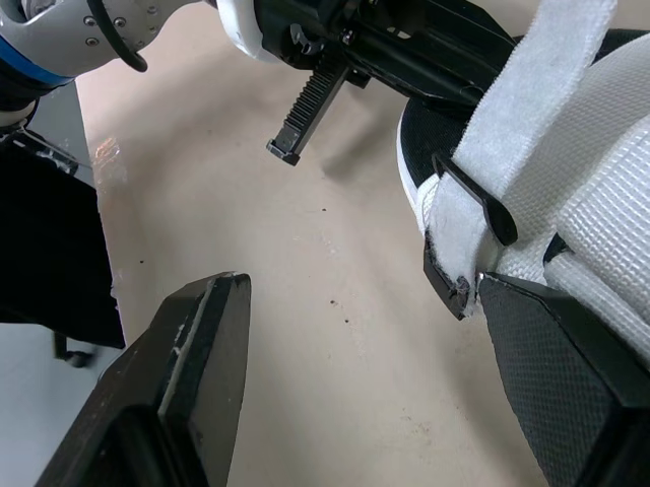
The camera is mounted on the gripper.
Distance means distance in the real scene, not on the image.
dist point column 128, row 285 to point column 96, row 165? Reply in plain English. I get 10.4 centimeters.
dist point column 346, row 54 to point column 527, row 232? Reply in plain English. I get 9.0 centimeters.
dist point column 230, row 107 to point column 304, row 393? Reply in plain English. I get 16.7 centimeters.
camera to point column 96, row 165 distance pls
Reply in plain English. The depth is 26.8 centimeters.
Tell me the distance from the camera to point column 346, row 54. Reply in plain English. I'd say 14.1 centimeters.
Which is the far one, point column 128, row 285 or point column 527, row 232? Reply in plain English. Point column 128, row 285 lies farther out.
